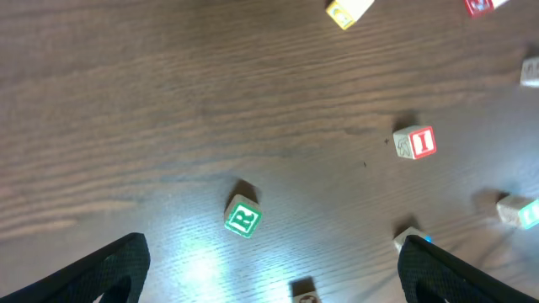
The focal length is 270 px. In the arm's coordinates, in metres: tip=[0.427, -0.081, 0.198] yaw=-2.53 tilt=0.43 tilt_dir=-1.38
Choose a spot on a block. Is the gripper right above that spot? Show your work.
Block: pixel (413, 138)
Spot straight below the gripper: (235, 169)
Gap right in the image ≈ 0.191 m
Gap up in the image ≈ 0.037 m
Image right, in the arm's axes = (cos(yaw), sin(yaw)) = (cos(-2.53), sin(-2.53)) = (-0.819, -0.574)
Image up, in the arm's axes = (-sin(yaw), cos(yaw)) = (0.574, -0.819)
Move = gap right × image right + gap up × image up = 0.191 × (-0.819, -0.574) + 0.037 × (0.574, -0.819) = (-0.135, -0.140) m
Target = tip + move = (0.427, -0.081) + (-0.135, -0.140) = (0.292, -0.221) m
Distance to move = √((-0.135)² + (-0.140)²) = 0.194 m
Lined up (within 0.02 m)? 0.194 ≥ 0.02, so no
